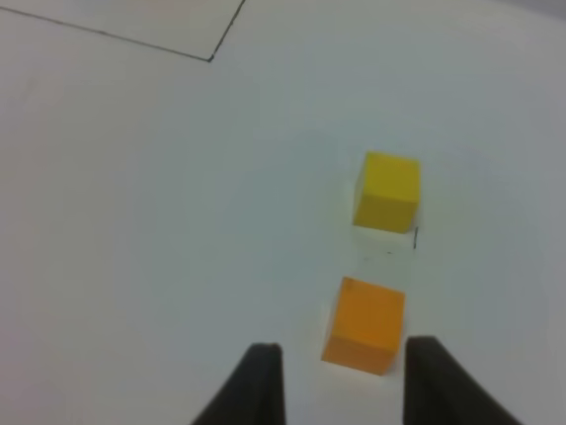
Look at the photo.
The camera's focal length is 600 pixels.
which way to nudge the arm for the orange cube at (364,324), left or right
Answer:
right
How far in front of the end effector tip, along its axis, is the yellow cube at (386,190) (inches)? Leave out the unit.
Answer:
11.5
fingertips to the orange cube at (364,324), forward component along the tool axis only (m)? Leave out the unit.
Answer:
0.203
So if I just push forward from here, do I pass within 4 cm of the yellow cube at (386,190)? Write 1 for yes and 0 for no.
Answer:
0
